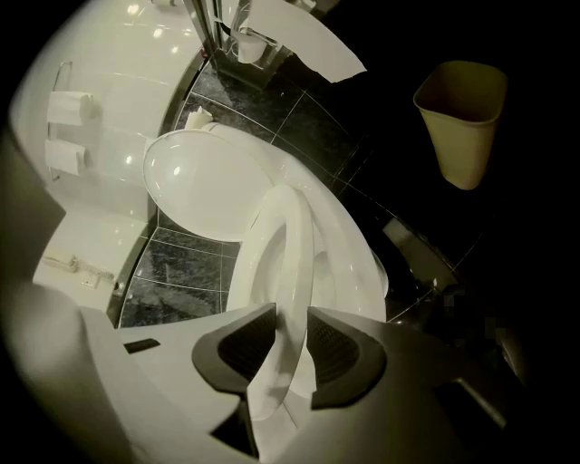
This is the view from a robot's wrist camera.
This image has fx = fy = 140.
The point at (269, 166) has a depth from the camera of 0.388 metres.
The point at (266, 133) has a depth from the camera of 0.508 metres.
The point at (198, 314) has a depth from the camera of 0.461 metres.
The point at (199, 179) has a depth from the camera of 0.363 metres.
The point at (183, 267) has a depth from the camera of 0.560 metres.
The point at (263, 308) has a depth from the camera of 0.092 metres.
